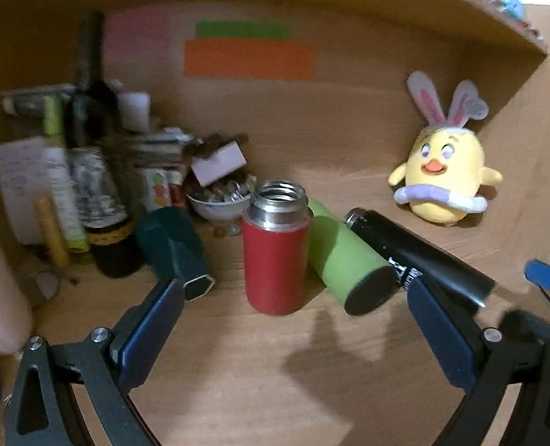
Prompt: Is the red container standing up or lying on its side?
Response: Standing upright.

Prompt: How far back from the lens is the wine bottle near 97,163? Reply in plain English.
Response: 217 mm or so.

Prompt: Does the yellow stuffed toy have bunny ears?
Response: Yes, it does.

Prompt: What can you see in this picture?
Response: A wooden surface holds a red metal-topped container, a green and a black cylindrical container, a dark teal cup, a bowl of small items, a dark bottle and a yellow plush toy, with gripper fingers in front.

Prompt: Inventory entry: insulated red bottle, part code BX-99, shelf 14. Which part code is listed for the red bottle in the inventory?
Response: The listed part code is BX-99.

